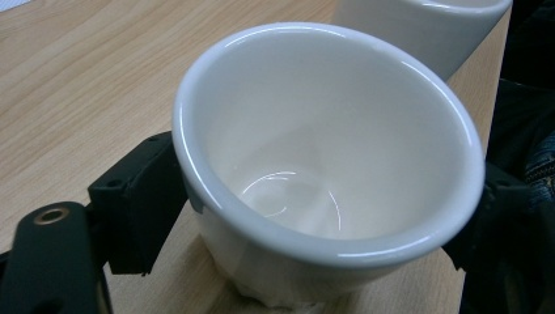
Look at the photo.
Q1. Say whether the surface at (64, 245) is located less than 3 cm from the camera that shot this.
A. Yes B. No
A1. B. No

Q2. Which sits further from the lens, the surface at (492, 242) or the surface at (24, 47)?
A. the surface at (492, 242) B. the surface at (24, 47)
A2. B. the surface at (24, 47)

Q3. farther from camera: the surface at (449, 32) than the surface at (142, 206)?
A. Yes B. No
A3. A. Yes

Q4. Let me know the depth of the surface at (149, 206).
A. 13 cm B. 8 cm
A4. B. 8 cm

